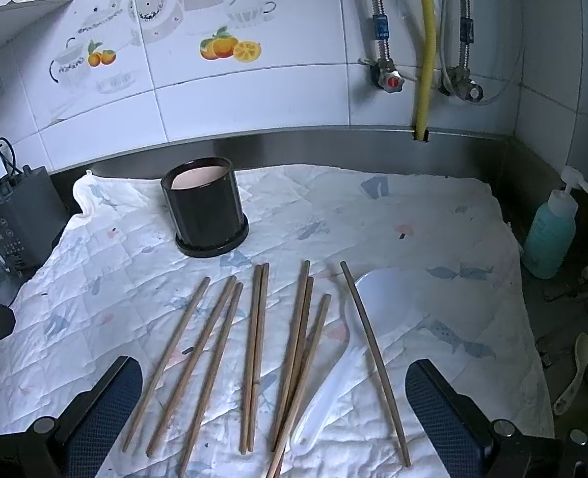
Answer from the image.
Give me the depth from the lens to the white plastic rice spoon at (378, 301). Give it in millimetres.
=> 341 millimeters
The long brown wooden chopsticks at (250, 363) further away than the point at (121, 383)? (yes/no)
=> Yes
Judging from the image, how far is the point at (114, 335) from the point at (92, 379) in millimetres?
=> 66 millimeters
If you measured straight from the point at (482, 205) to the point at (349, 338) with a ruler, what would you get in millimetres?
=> 335 millimeters
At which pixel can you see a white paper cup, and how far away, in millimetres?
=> I can't see the white paper cup here.
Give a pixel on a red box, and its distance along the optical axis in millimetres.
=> I can't see the red box here.
